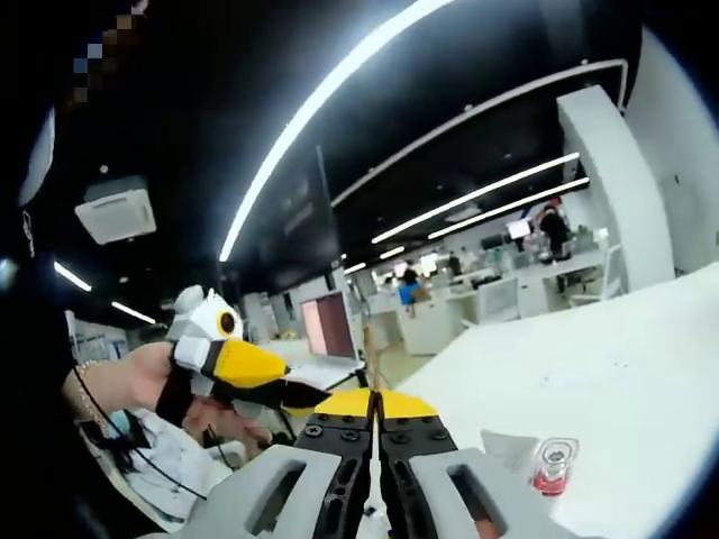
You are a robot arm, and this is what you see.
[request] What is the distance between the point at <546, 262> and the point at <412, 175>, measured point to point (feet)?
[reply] 8.3
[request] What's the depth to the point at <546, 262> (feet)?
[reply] 9.3
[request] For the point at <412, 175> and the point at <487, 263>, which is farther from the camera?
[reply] point at <487, 263>
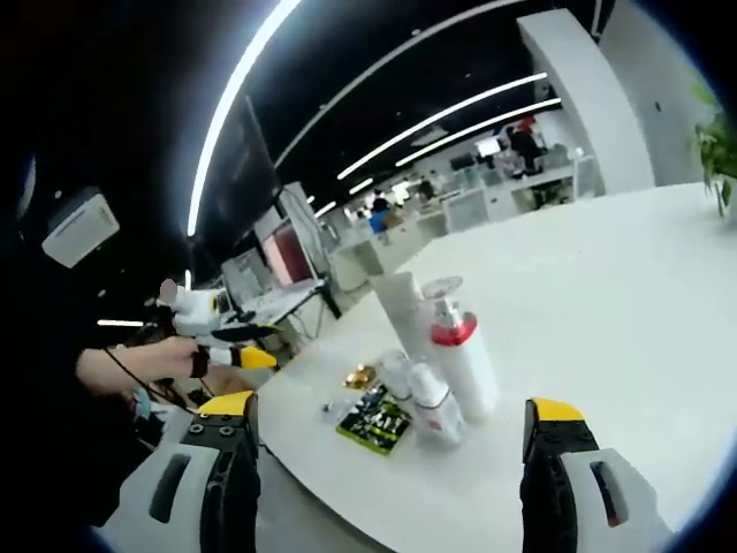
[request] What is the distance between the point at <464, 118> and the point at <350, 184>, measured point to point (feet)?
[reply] 9.7
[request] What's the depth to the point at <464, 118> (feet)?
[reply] 13.4
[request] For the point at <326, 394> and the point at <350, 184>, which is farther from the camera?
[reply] point at <350, 184>
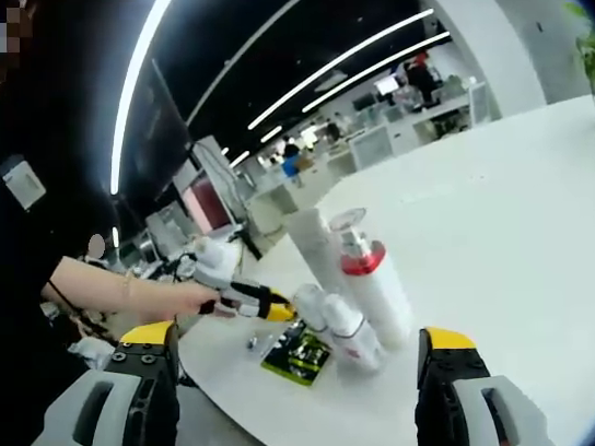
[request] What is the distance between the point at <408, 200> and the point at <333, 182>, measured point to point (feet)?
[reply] 7.7
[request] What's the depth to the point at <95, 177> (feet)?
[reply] 9.1
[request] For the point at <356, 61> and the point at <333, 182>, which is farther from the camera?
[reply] point at <356, 61>
